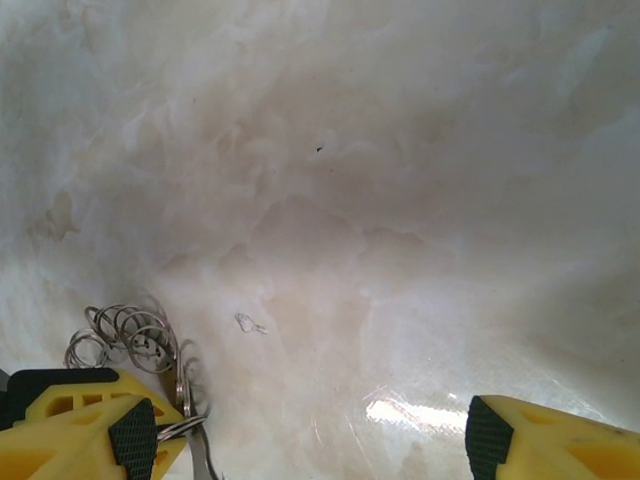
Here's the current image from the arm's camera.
Is the spot at (42, 175) or the spot at (259, 292) the nearer one? the spot at (259, 292)
depth of the spot at (364, 299)
Use metres. 0.136 m
Which has more distance from the camera: the spot at (197, 262) or the spot at (445, 119)? the spot at (197, 262)
Between the spot at (191, 412) and the spot at (364, 299), what's the distance? Use metres. 0.115 m
Distance of the spot at (191, 412) from the lens? Use metres. 0.202 m
I want to know how far the spot at (459, 419) is from the camera. Use metres. 0.122 m
Measure the spot at (459, 419) to the spot at (42, 175), straight line. Use metres. 0.269 m
